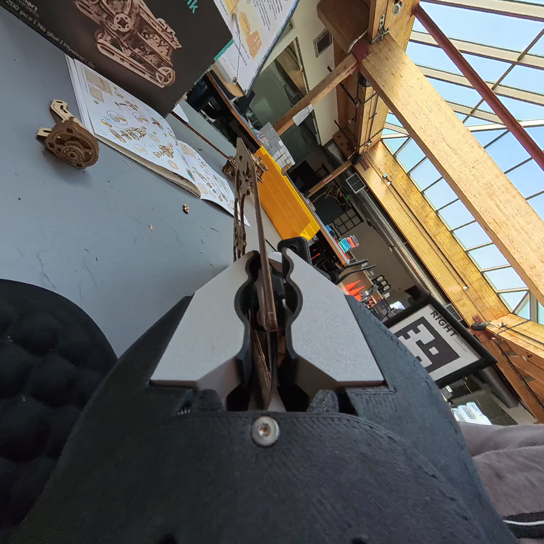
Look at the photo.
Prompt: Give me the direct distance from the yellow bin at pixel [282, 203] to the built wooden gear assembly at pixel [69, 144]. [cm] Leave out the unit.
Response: 55.4

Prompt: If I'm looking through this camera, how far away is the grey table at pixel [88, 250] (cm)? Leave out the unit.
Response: 15.4

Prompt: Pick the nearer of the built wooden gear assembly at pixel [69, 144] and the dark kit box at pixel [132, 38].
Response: built wooden gear assembly

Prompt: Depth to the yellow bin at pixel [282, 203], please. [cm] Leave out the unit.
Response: 68.1

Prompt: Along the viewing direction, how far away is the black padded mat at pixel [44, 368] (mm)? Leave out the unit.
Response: 90

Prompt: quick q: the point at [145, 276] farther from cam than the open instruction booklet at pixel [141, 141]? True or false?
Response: False.

